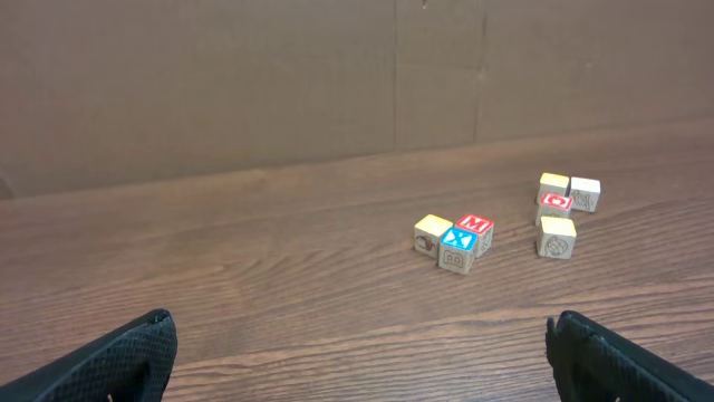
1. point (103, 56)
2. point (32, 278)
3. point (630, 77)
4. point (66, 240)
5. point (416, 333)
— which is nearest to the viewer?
point (416, 333)

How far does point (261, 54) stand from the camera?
1.779 feet

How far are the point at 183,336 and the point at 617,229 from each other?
0.457 m

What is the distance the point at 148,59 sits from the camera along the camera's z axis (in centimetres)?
52.8

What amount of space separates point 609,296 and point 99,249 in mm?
545

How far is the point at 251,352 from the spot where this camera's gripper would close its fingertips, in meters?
0.231

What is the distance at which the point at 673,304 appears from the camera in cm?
30.7

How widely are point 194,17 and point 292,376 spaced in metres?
0.495

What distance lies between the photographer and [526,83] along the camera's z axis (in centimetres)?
61.9

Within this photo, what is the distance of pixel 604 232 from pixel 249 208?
1.422ft

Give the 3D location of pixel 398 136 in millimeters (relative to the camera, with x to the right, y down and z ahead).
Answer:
(69, -113, 631)

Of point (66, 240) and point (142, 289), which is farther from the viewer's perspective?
point (66, 240)

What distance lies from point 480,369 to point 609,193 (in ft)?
1.120

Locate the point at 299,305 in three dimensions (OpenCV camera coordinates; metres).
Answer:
(-0.055, 0.095, 0.333)

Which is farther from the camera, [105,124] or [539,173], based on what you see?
[105,124]

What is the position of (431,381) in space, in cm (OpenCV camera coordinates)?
(5.2, 12.9, 26.0)

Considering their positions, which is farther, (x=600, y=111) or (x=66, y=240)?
(x=600, y=111)

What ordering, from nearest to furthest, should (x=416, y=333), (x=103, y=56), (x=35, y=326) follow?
1. (x=416, y=333)
2. (x=35, y=326)
3. (x=103, y=56)

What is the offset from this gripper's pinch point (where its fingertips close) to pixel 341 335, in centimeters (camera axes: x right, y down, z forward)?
(-1.3, 7.7, 20.5)

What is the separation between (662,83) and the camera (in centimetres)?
65.7

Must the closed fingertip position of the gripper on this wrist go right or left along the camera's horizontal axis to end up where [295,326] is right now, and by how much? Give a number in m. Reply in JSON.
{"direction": "left", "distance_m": 0.054}

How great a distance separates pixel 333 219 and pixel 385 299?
153 mm

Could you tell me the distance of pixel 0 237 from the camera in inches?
18.46

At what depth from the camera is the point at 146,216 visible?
49.5cm

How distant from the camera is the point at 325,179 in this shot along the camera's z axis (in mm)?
559

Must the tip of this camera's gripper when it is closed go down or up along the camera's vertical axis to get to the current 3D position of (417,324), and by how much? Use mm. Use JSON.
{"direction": "down", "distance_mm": 70}

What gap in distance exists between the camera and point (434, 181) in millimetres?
529
